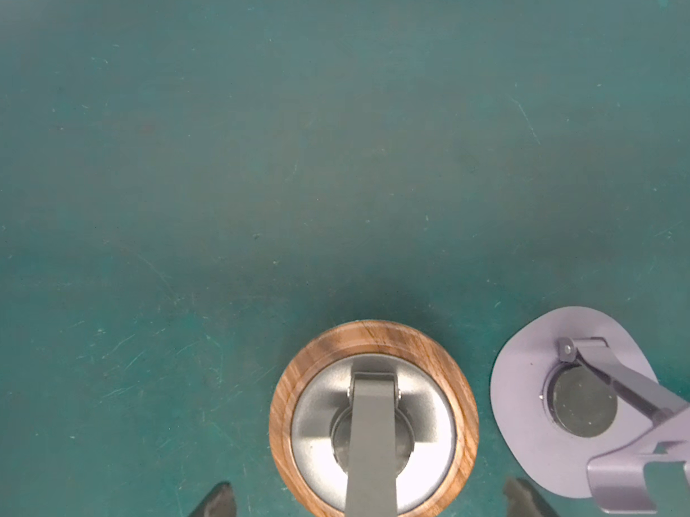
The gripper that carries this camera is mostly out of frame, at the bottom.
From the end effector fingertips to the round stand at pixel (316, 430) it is 74 millimetres.
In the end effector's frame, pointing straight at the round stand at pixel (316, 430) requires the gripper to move down.
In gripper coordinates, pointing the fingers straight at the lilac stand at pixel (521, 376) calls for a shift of 81 millimetres to the right and 33 millimetres down.
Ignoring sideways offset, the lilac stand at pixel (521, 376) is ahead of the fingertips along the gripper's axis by 92 millimetres.
